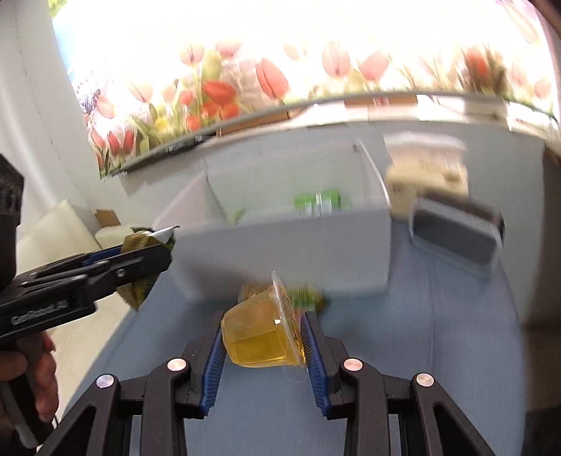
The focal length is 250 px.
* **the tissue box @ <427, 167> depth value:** 319 millimeters
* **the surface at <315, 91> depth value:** 460 millimeters
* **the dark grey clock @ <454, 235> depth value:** 253 millimeters
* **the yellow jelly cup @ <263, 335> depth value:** 99 millimeters
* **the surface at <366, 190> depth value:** 378 millimeters
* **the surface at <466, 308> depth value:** 209 millimeters
